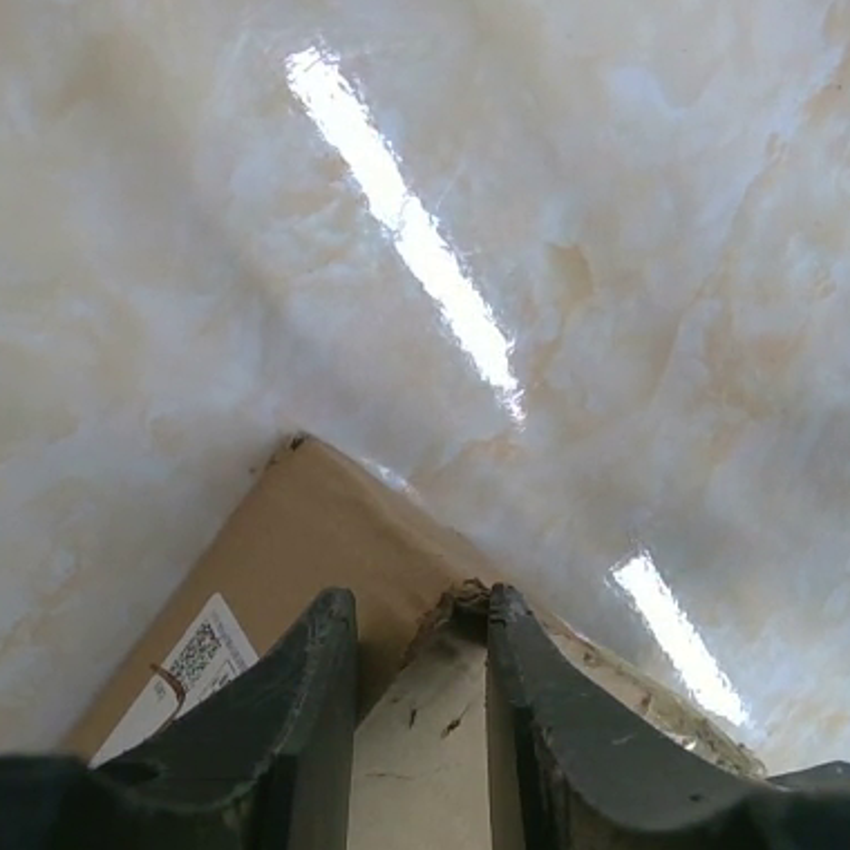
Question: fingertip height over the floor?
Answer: The drop is 0.095m.

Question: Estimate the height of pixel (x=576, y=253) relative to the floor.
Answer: Its height is 0.000m.

